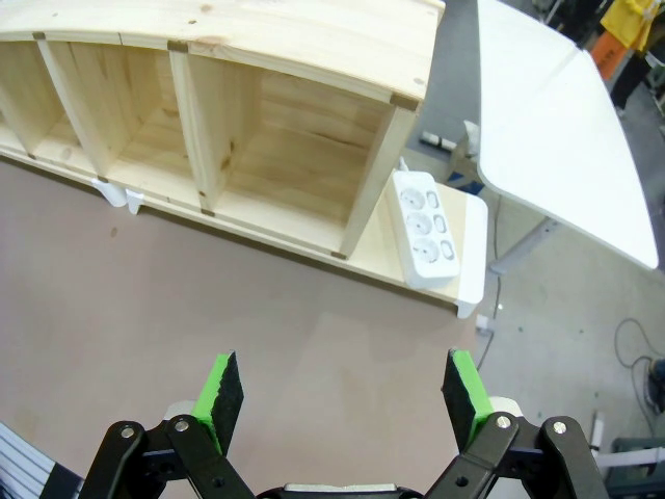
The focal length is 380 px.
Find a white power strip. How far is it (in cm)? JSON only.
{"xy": [426, 244], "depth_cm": 50.4}
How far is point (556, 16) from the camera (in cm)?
307.2
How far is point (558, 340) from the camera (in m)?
1.645
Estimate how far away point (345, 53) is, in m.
0.271
